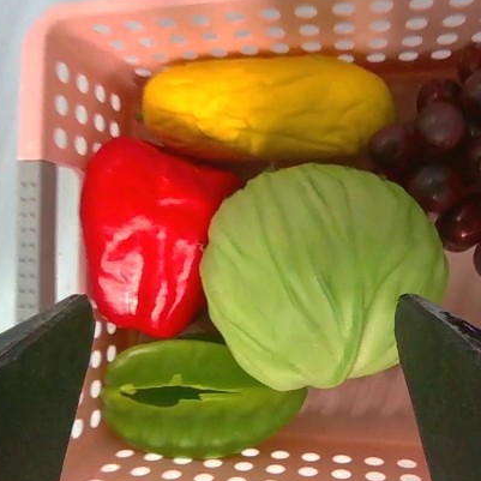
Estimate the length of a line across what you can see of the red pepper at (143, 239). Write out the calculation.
True span ≈ 8.2 cm
Endpoints: (118, 325), (169, 153)
Apparent span = sqrt((169 - 118)^2 + (325 - 153)^2) = 179 px
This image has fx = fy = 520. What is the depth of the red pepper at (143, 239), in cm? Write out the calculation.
Distance from the camera = focal length * true span / apparent span = 520 * 8.2 / 179 = 23.8 cm
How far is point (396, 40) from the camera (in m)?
0.23
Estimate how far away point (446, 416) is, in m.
0.11
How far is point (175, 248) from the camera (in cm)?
22.3
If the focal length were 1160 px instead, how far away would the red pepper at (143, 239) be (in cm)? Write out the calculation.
Distance from the camera = focal length * true span / apparent span = 1160 * 8.2 / 179 = 53.1 cm
